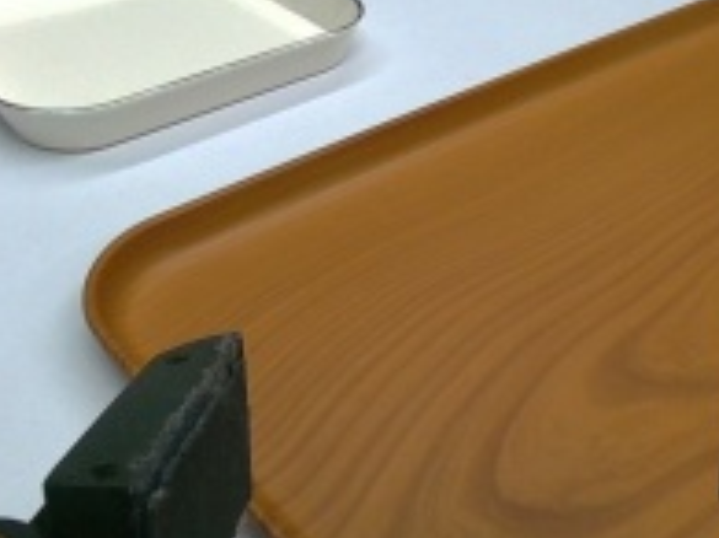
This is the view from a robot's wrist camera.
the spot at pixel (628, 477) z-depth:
7.1 inches
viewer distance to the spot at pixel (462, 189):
10.6 inches
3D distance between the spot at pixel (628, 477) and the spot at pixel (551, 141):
5.8 inches
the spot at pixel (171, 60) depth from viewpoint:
13.6 inches
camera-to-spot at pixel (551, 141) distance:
11.5 inches
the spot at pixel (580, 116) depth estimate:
12.1 inches
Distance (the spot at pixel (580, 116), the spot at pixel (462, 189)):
2.8 inches
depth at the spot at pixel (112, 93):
12.8 inches
